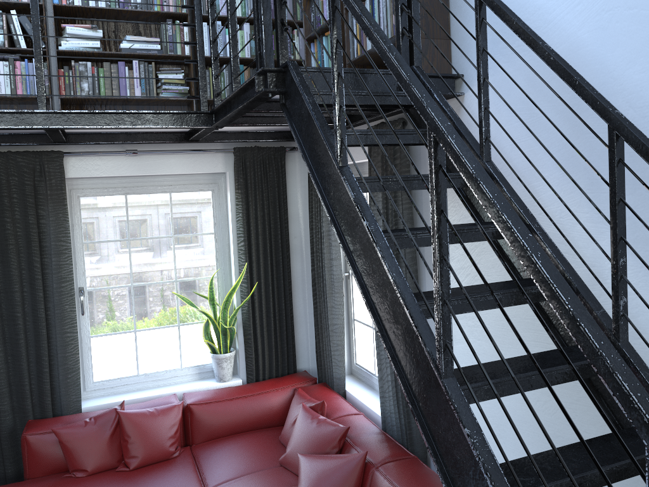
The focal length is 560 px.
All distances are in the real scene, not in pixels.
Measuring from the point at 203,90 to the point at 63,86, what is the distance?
3.35 feet

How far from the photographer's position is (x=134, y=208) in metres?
4.17

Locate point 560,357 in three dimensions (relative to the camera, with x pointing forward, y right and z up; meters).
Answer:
(1.53, 0.64, -0.37)

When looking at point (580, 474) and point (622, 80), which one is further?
point (622, 80)

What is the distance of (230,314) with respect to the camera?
4.45m

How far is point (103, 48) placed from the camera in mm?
3918

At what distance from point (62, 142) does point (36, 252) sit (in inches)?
29.7

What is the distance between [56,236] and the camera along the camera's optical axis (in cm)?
375

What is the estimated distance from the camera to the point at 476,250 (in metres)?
2.56

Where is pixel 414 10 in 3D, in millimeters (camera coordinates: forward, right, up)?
(2488, 397, 932)

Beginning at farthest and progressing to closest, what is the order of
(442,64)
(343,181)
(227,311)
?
(227,311) > (442,64) > (343,181)

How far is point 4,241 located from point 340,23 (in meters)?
2.92

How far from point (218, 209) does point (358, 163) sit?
1.18 meters

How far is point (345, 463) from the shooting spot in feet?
9.67

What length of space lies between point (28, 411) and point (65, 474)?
1.79 ft

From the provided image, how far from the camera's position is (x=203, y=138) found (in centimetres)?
415

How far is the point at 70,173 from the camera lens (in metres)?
3.87

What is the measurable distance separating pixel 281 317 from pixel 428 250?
1773 mm

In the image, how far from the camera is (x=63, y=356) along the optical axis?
12.4 feet

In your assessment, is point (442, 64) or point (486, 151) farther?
point (442, 64)

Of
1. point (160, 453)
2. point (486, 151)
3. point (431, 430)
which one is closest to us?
point (431, 430)

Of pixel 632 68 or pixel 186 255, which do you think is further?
pixel 186 255

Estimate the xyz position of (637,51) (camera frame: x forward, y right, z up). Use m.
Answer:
(1.74, 0.97, 0.52)
